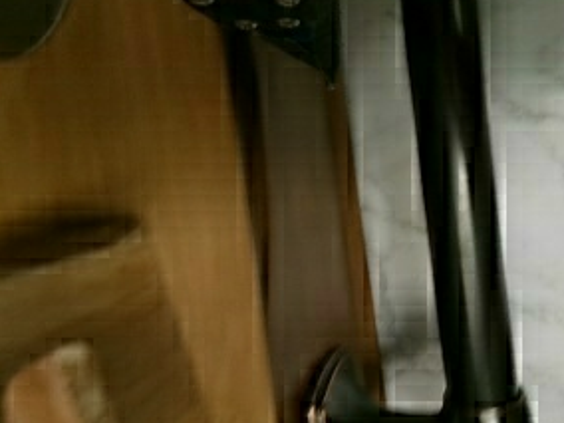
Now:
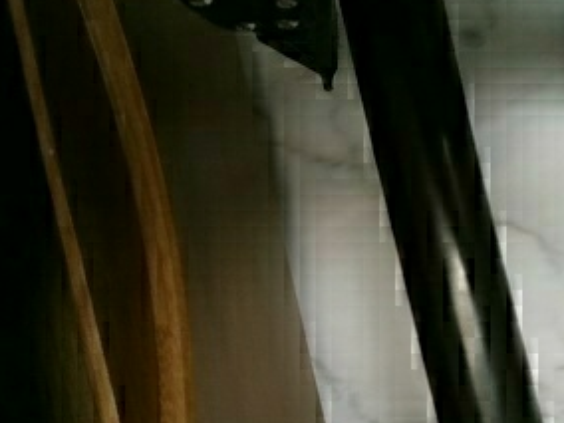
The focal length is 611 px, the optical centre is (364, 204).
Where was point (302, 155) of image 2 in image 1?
hidden
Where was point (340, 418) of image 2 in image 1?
hidden
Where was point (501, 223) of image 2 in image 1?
out of view
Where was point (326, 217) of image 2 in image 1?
hidden
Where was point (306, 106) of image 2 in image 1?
hidden
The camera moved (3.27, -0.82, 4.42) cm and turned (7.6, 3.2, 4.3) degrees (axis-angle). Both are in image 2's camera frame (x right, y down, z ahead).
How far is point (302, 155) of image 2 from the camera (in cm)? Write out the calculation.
In image 1: hidden, so can't triangulate
Depth ≈ 21.1 cm
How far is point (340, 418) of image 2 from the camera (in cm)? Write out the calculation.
In image 1: hidden, so can't triangulate
Depth ≈ 21.1 cm
